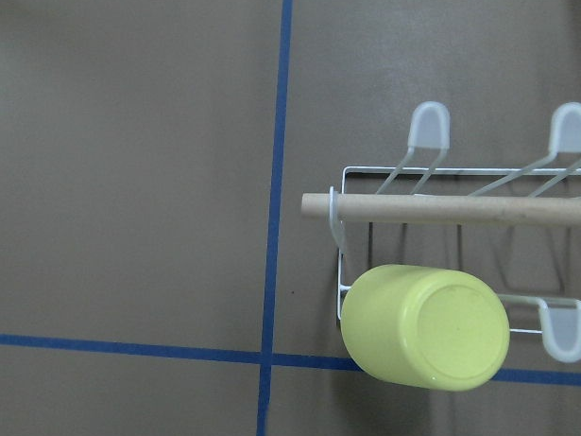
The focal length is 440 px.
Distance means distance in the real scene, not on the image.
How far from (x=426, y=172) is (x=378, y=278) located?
15.6cm

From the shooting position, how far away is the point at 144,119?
1.424 ft

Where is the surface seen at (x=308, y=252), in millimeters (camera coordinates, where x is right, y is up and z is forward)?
(16, -31, 385)

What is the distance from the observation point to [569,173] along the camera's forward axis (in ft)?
1.175

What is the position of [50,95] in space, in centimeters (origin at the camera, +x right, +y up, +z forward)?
(-25.2, 12.9, 45.7)

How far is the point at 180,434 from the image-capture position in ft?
1.233

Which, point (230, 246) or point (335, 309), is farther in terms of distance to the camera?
point (230, 246)

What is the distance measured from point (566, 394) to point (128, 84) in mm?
477

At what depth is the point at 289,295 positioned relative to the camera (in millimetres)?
381

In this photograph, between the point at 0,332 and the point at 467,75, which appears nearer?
the point at 467,75

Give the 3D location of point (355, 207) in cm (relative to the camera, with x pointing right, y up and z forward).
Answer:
(3.1, 0.5, 21.0)

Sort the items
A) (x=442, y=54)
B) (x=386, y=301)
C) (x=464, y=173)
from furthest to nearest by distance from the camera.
(x=442, y=54) > (x=464, y=173) > (x=386, y=301)

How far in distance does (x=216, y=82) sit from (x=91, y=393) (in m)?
0.314

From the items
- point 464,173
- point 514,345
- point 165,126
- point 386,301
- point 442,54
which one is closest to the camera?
point 386,301

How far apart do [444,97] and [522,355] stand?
0.224m

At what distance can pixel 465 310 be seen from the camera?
0.212 metres

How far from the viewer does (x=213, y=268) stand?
1.302 feet

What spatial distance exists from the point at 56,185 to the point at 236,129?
0.632 feet

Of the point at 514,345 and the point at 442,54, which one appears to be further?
the point at 442,54

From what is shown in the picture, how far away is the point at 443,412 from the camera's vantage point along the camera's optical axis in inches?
13.63

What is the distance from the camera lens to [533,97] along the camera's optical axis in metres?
0.377

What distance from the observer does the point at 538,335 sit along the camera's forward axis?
1.129 feet

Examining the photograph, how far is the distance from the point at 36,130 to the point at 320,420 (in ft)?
1.306
